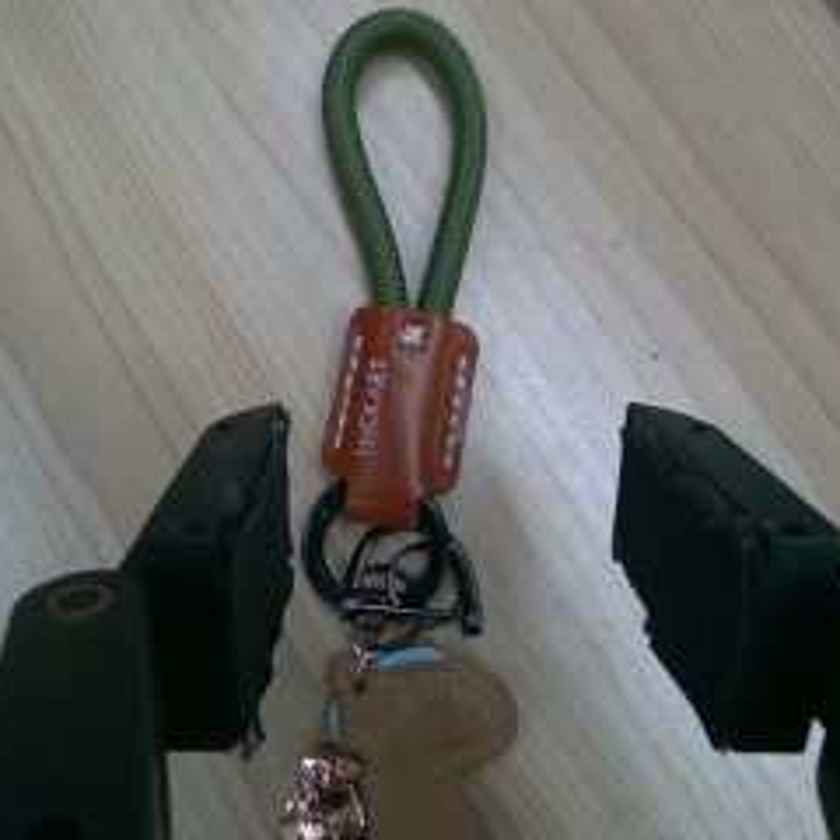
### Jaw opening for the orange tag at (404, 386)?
2.5 cm, roughly.

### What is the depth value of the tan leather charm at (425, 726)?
The depth is 13.7 cm.

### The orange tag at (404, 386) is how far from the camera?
Roughly 13.9 cm.

